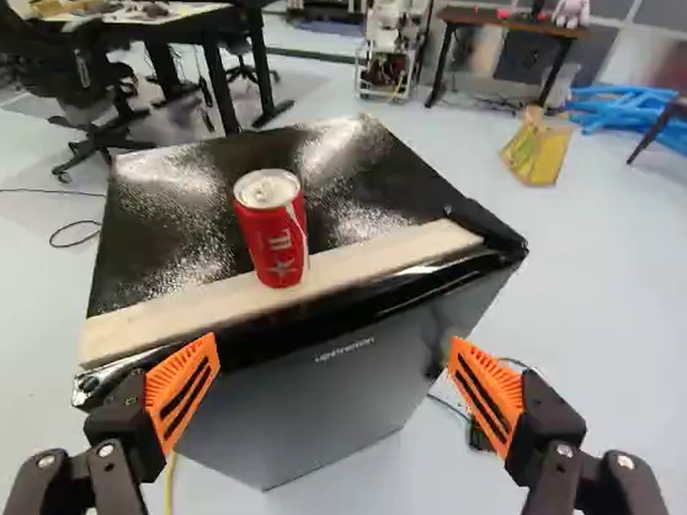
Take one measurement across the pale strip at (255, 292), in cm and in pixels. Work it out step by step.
True span: about 42.3 cm
Endpoints: (80, 344), (466, 231)
Apparent span = sqrt((466 - 80)^2 + (344 - 231)^2) = 402 px
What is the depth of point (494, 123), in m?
2.476
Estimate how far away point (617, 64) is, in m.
2.429
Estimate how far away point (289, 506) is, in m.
0.815
